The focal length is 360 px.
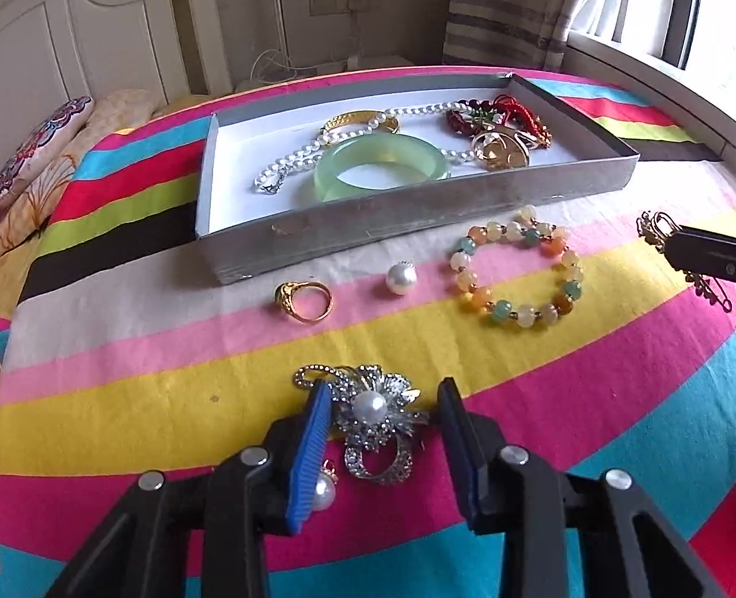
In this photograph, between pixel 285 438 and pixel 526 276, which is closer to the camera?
pixel 285 438

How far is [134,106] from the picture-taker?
2.224 feet

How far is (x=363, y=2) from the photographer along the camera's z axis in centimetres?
76.9

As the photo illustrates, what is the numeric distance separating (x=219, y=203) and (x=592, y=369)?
0.730 feet

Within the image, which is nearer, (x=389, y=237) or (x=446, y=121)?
(x=389, y=237)

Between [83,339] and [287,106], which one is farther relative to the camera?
[287,106]

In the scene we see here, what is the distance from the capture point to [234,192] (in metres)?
0.21

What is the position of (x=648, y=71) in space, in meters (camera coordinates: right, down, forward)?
(0.460, -0.384, 0.357)

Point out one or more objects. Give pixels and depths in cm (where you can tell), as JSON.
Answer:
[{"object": "coloured bead bracelet", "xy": [519, 275]}, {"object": "grey box", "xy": [421, 211], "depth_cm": 16.8}, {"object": "pearl earring", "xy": [323, 491]}, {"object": "jade bangle", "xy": [380, 165]}, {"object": "loose pearl", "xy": [401, 276], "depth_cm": 15.1}, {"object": "gold ring", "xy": [303, 298]}]

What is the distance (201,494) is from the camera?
0.229 ft

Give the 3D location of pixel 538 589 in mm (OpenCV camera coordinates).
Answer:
(27, 48, 38)

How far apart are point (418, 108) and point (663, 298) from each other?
0.809 feet

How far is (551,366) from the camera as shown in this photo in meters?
0.13

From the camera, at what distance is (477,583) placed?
3.31 inches

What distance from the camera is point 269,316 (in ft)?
0.50

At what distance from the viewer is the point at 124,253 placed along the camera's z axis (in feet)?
0.62

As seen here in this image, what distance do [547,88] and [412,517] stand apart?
47.0 centimetres

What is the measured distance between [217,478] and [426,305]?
11.1 cm
